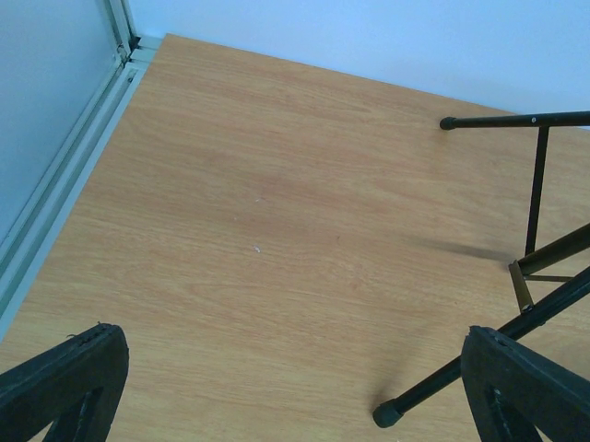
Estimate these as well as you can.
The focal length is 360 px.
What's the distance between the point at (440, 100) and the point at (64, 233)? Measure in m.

0.519

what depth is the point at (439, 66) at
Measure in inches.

19.8

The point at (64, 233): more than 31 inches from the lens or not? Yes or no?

No.

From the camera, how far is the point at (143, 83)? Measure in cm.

47.0

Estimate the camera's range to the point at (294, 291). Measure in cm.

36.9

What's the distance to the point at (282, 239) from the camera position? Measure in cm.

39.4

